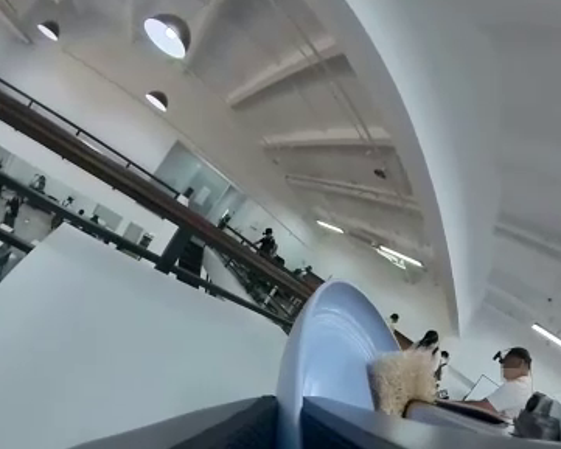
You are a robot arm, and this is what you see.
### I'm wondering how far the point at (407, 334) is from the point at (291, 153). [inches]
215.8

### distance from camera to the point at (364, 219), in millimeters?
6366

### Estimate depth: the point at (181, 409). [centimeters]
29.1

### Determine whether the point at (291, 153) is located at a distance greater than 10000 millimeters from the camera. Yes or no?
no

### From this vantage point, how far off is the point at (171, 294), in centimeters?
68.4

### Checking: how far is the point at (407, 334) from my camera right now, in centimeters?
479.4

